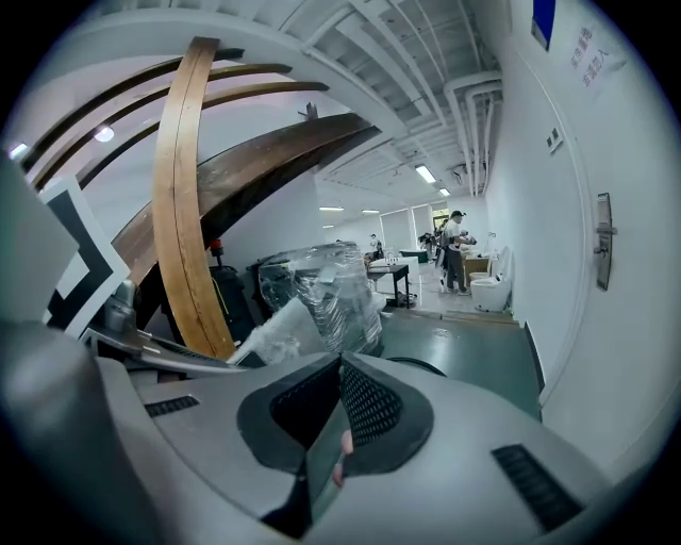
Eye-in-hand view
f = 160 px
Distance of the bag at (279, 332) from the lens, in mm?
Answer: Around 154 millimeters
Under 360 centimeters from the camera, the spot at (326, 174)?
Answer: Yes
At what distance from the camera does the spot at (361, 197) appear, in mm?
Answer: Around 4262 millimeters
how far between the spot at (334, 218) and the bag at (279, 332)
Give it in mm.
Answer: Around 4633 millimeters
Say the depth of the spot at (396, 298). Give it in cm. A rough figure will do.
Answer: Around 227 centimeters
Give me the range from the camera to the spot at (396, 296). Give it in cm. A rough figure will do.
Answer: Around 224 centimeters
